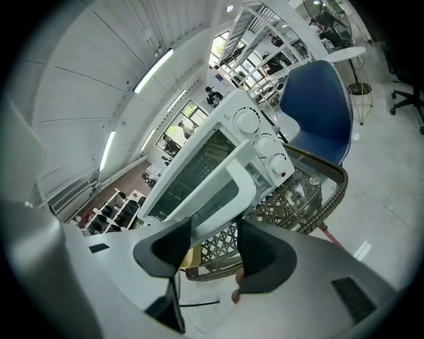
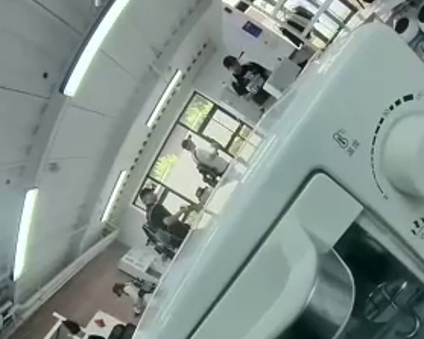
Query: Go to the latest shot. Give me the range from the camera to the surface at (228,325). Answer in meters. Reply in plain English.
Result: The camera sees the surface at (228,325) at a depth of 0.09 m.
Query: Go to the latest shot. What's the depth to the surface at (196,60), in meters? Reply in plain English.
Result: The camera is separated from the surface at (196,60) by 4.78 m.
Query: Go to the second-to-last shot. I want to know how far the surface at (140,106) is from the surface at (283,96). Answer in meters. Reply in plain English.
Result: The surface at (283,96) lies at a distance from the surface at (140,106) of about 3.69 m.
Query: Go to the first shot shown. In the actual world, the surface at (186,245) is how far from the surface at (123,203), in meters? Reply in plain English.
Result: From the surface at (186,245) to the surface at (123,203) it is 3.57 m.
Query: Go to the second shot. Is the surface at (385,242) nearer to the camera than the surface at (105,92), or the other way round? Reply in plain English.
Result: Comparing how far the surface at (105,92) and the surface at (385,242) are from the camera, the nearer is the surface at (385,242).
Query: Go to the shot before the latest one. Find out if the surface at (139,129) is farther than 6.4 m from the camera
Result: no
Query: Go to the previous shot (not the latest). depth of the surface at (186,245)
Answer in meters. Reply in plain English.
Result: Measured from the camera, the surface at (186,245) is 0.08 m away.
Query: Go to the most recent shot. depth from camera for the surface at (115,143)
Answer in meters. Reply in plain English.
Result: The surface at (115,143) has a depth from the camera of 4.24 m.
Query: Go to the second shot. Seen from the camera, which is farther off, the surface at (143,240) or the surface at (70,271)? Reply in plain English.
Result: Of the surface at (143,240) and the surface at (70,271), the more remote from the camera is the surface at (143,240).
